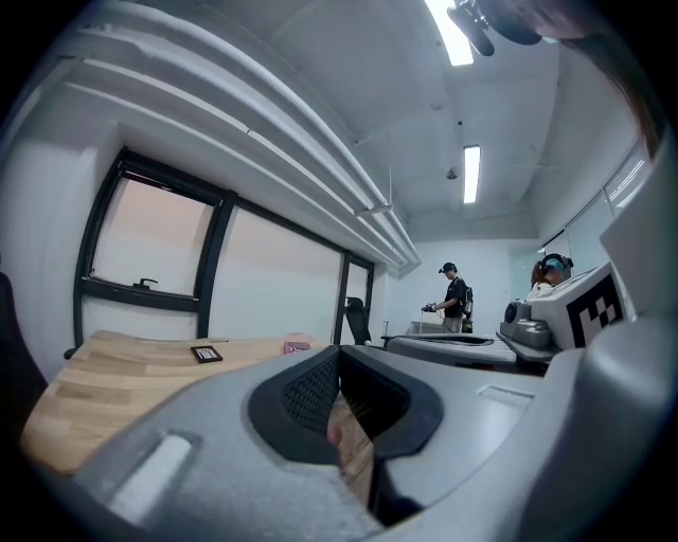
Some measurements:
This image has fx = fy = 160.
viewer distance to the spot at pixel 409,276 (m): 3.67
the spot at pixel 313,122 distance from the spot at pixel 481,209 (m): 4.01
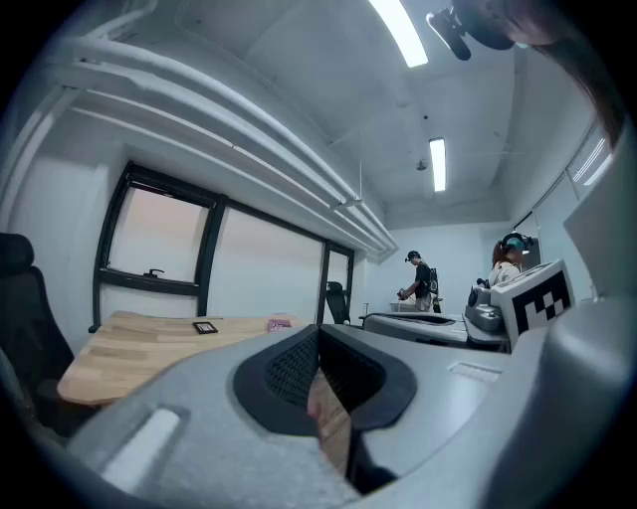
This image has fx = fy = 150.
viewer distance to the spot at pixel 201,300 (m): 1.07
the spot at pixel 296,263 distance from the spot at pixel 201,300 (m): 1.25
